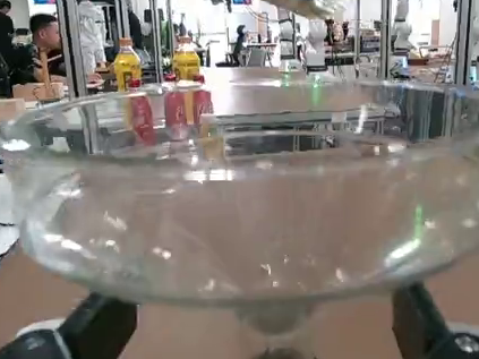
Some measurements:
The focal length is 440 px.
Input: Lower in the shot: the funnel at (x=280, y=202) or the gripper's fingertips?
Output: the gripper's fingertips
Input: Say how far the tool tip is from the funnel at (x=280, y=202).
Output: roughly 0.080 meters
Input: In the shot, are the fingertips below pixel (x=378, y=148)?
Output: yes
